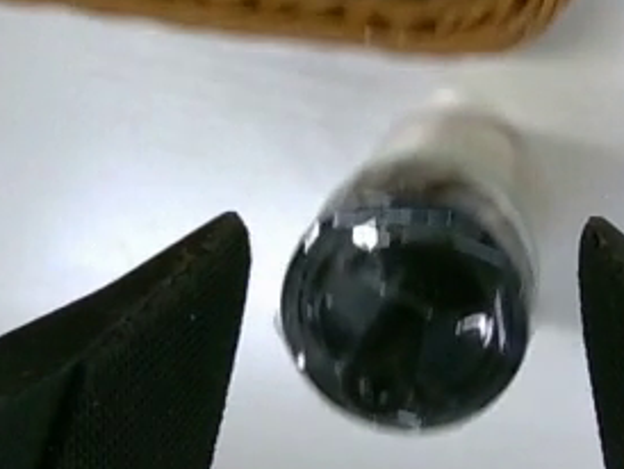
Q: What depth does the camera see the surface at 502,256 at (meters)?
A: The depth is 0.208 meters.
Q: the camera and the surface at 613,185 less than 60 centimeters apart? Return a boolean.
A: true
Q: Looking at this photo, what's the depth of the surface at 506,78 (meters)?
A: I'd say 0.299 meters.
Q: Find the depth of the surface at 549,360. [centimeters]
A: It's roughly 32.5 centimeters from the lens.
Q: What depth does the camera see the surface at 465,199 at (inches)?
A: Around 8.4 inches.
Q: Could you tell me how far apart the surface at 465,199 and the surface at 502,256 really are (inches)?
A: Looks like 0.7 inches.
